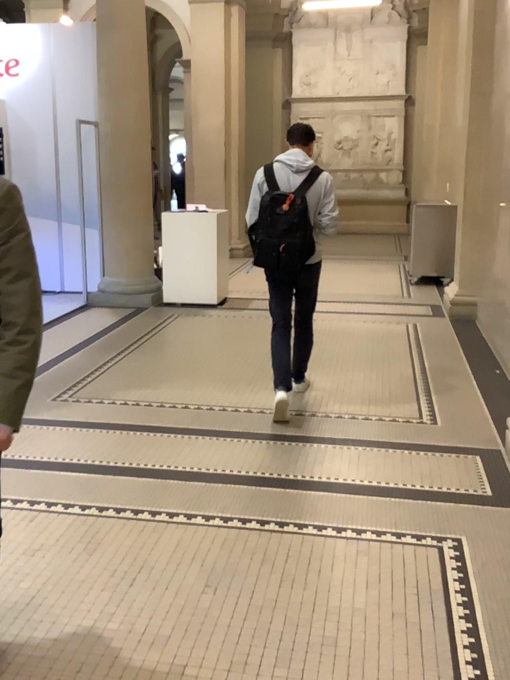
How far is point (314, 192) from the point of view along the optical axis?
4443 mm

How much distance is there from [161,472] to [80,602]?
116cm

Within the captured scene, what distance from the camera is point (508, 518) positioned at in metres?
3.31

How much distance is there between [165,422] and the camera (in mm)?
4467

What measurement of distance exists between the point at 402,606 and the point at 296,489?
3.29 ft

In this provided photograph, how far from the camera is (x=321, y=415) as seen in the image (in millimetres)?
4574

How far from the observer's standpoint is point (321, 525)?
3.25 metres

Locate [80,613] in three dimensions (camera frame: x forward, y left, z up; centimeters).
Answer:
(261, 59, -92)

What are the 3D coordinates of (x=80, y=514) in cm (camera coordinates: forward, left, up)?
(333, 76, -76)

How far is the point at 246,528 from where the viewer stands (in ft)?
10.6

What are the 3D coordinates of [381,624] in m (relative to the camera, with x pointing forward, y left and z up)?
(2.57, -0.42, -0.94)

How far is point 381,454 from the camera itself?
4007 mm

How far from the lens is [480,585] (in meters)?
2.79

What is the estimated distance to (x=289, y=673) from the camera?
91.5 inches
